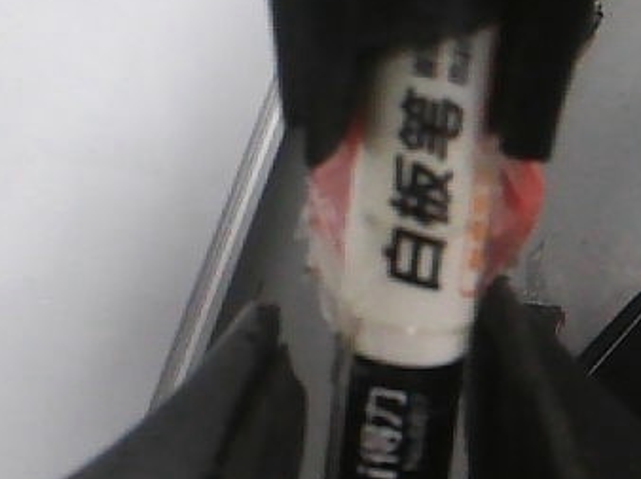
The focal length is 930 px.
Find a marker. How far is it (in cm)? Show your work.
Location: (401, 284)
Opposite edges: (336, 328), (465, 349)
Size in pixels = √((465 - 336)² + (349 - 328)²) = 131 px
Physical size ≈ 1.5 cm
Distance from the camera = focal length × physical size / size in pixels = 930 × 1.5 / 131 = 10.6 cm
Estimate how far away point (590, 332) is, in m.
1.20
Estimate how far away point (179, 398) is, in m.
0.10
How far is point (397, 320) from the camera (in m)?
0.10
